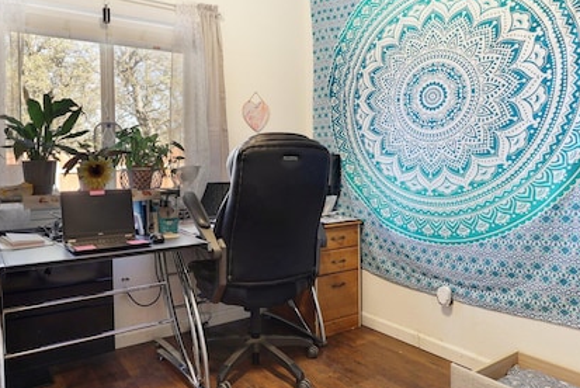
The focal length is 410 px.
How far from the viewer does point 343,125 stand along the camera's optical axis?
10.2 ft

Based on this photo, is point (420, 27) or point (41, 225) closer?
point (41, 225)

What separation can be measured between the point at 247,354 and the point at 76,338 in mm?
1017

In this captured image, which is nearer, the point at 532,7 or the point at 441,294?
the point at 532,7

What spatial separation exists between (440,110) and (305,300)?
145 cm

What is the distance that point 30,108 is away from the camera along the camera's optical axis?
1871 millimetres

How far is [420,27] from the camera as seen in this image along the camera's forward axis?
263cm

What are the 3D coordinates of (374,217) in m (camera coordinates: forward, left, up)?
(2.94, -0.55, -0.15)

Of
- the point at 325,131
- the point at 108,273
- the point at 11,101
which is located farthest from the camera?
the point at 325,131

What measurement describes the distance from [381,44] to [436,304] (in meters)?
1.68

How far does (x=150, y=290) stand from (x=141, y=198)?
805 mm

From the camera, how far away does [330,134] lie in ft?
10.6

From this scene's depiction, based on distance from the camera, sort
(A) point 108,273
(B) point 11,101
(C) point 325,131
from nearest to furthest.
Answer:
(B) point 11,101, (A) point 108,273, (C) point 325,131

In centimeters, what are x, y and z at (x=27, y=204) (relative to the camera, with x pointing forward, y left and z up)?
(185, 128, -5)

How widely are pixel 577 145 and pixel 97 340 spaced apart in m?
2.73

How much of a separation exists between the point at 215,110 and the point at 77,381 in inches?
71.9

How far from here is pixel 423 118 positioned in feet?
8.73

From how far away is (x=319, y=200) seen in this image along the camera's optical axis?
84.8 inches

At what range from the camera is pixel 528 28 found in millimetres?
2232

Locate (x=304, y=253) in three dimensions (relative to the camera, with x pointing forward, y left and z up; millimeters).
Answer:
(2192, -57, -302)

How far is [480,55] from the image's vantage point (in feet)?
7.88

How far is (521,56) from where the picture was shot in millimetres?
2269

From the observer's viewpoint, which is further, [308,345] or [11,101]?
[308,345]
